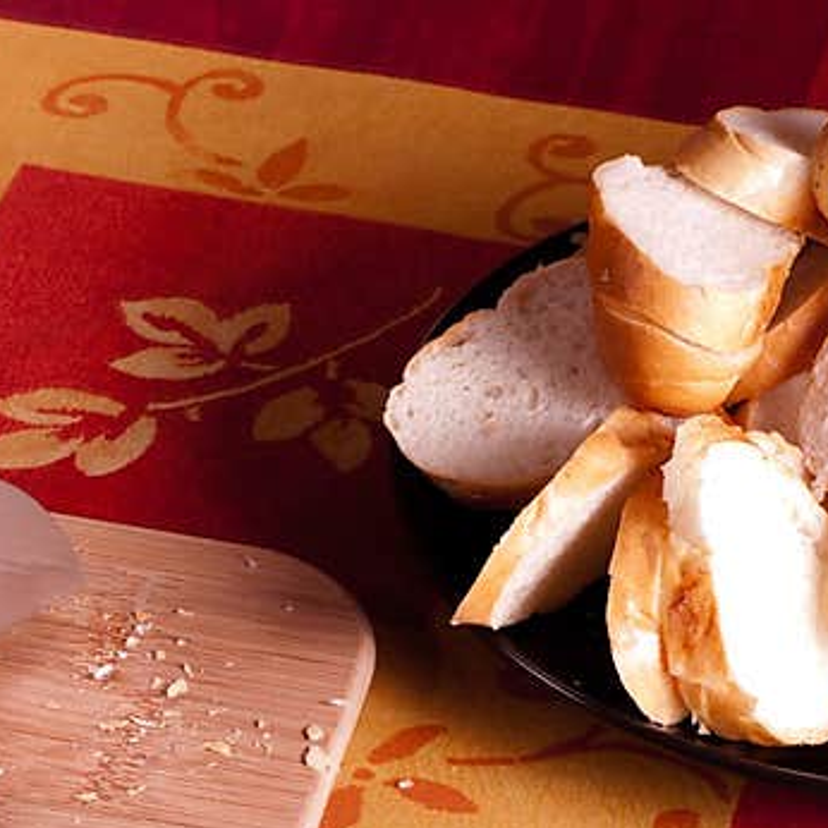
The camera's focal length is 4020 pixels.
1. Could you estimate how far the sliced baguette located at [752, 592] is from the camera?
Approximately 0.936 m.
